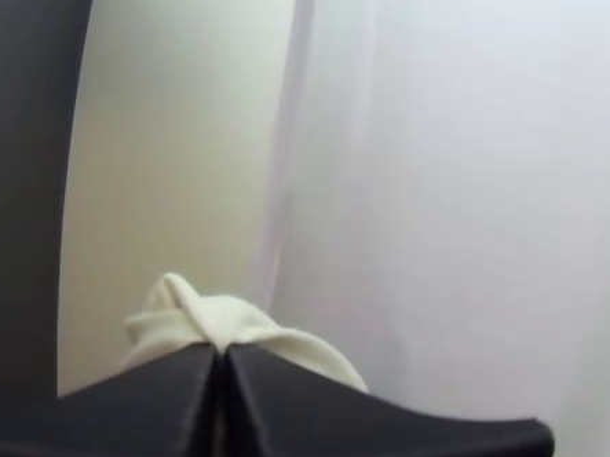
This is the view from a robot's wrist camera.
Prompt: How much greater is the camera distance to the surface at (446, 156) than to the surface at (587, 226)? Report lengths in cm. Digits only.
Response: 8.1

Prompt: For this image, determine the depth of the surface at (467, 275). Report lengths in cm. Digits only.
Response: 57.6

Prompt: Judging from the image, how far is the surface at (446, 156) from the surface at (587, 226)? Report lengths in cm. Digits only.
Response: 19.8

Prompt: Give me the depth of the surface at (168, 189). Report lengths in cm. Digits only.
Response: 81.7

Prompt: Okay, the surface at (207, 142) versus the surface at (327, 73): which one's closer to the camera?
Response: surface at (327, 73)

